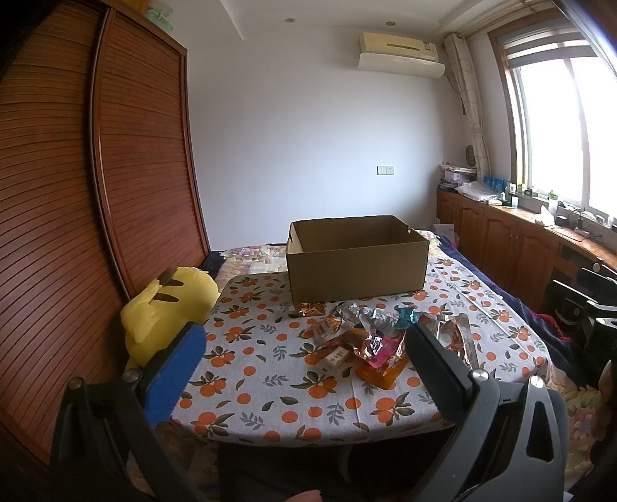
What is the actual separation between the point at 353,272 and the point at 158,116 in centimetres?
106.5

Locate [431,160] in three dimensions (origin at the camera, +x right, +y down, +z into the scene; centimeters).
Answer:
(127.6, -98.1, 204.0)

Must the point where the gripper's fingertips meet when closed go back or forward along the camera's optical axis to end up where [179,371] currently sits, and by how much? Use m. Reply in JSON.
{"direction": "back", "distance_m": 0.048}

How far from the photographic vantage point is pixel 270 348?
1.276 ft

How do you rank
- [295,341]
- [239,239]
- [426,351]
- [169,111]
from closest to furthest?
1. [426,351]
2. [295,341]
3. [169,111]
4. [239,239]

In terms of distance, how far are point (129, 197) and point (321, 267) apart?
73.0cm

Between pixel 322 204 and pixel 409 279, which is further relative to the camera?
pixel 322 204

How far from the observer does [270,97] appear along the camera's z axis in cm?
182.1

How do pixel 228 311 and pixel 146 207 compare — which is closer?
pixel 228 311

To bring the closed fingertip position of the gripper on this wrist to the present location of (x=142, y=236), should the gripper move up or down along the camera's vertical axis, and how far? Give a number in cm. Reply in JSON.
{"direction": "up", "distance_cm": 11.0}

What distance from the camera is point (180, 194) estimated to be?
1051mm

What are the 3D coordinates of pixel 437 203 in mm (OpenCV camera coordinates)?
(1376, -552, 2169)

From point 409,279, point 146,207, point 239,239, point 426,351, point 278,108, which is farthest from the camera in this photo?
point 239,239

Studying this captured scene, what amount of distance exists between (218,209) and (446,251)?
203.5 centimetres

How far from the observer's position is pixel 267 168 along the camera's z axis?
2096 mm

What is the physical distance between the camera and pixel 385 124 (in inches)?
75.69

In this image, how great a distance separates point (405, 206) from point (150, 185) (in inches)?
86.69

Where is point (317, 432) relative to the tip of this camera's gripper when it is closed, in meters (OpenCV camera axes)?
(0.014, 0.182, 0.104)

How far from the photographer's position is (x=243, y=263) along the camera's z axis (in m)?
1.30

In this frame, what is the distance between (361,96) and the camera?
181.6 cm

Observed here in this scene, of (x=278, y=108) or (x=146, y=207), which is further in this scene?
(x=278, y=108)

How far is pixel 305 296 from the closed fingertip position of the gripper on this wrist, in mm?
373

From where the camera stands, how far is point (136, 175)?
27.15 inches

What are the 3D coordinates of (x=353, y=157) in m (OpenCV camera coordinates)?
(0.444, -0.929, 2.060)

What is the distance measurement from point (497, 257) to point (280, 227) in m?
1.97

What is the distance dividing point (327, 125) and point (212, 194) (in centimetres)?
130.0

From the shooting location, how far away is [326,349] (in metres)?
0.38
